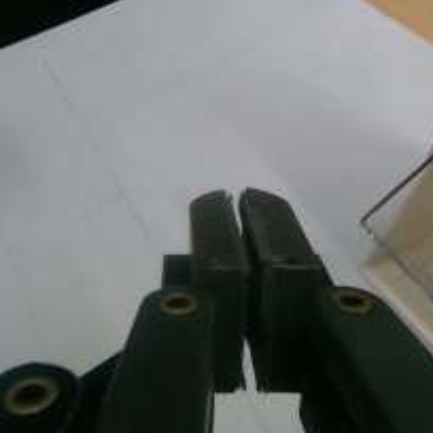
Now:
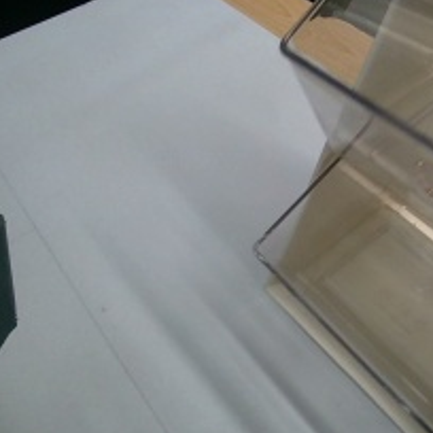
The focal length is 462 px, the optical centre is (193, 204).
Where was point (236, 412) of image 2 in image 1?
hidden
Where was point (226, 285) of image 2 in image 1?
hidden
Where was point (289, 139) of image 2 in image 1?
[390, 116]
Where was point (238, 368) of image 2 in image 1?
hidden
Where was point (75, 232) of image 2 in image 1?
[163, 201]
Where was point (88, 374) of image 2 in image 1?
hidden
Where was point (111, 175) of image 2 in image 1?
[200, 146]
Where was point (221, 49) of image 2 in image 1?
[316, 22]
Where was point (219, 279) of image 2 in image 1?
hidden
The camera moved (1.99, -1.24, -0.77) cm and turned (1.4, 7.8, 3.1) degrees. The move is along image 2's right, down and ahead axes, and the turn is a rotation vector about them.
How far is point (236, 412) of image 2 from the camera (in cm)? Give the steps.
Same point in image 1: hidden, so can't triangulate
Depth ≈ 26.3 cm
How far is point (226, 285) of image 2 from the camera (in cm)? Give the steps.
Same point in image 1: hidden, so can't triangulate
Depth ≈ 31.2 cm
